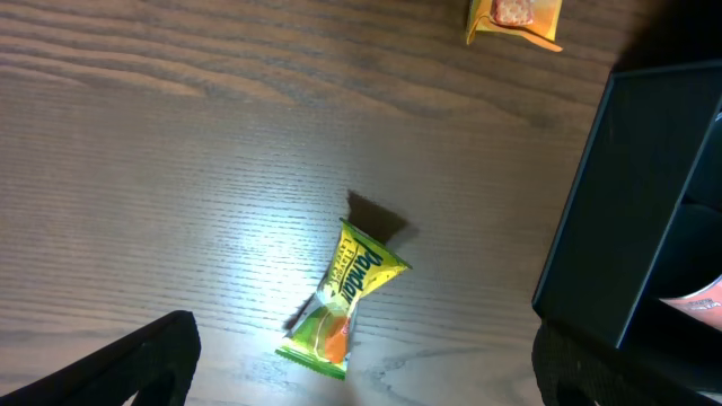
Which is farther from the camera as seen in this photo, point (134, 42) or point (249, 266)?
point (249, 266)

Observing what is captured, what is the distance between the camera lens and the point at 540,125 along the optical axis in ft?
0.83

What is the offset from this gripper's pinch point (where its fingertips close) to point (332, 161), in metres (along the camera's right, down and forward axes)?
(-0.021, -0.063, 0.158)

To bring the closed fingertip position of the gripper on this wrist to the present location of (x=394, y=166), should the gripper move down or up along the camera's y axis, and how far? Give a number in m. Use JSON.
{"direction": "up", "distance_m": 0.060}

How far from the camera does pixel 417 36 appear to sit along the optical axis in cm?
23.3

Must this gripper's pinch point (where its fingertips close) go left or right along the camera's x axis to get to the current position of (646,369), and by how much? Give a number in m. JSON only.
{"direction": "right", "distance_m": 0.052}

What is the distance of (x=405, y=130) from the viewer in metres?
0.25

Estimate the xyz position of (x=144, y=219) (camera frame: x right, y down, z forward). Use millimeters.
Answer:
(-156, 11, 260)

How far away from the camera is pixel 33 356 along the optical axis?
28.7cm

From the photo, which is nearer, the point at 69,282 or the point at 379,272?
the point at 379,272

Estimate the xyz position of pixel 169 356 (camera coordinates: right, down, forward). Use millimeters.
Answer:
(-44, 35, 83)

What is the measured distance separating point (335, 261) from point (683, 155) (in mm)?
206

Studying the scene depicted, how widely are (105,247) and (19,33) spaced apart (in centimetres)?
14.5

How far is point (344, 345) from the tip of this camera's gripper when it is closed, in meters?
0.18

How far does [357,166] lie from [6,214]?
0.817 ft

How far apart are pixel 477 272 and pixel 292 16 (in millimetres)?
222

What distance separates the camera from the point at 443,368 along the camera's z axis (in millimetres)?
305

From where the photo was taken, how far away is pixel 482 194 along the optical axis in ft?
0.87

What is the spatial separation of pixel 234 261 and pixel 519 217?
0.701 ft

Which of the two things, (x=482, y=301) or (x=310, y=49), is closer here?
(x=310, y=49)

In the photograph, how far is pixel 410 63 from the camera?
0.24m

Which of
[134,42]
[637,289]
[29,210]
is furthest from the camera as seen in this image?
[29,210]

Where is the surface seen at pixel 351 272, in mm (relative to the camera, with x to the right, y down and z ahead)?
(-8, 45, 241)

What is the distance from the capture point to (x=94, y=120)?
9.44 inches

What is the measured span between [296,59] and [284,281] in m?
0.16

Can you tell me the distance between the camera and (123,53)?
9.03 inches

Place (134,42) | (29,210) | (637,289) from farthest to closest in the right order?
1. (29,210)
2. (134,42)
3. (637,289)
